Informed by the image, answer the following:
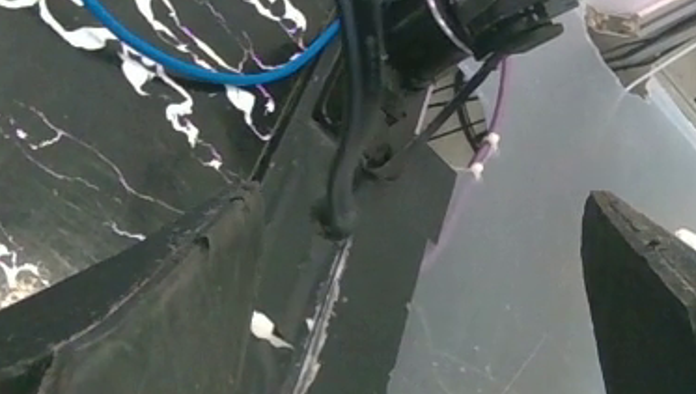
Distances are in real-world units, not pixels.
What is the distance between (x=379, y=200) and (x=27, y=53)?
217 millimetres

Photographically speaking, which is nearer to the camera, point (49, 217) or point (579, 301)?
point (49, 217)

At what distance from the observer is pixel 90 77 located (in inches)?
15.42

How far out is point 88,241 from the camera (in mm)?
366

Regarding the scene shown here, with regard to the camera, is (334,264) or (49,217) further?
(334,264)

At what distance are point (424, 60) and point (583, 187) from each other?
0.23 meters

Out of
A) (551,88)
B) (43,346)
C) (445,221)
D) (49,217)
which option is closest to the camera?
(43,346)

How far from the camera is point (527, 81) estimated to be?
2.193ft

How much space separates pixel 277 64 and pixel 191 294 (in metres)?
0.38

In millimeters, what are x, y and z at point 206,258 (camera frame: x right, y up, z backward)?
(-19, -8, -114)

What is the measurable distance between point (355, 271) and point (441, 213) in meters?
0.10

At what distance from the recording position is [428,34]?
498 millimetres

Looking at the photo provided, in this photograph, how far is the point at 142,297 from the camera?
0.10 m

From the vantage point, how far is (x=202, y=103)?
43.2 centimetres

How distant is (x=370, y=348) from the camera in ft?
1.50

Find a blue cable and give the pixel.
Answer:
(92, 6)

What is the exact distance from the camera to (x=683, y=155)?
2.783 feet

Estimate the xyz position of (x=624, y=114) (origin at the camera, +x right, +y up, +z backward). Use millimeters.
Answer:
(277, 81, -782)
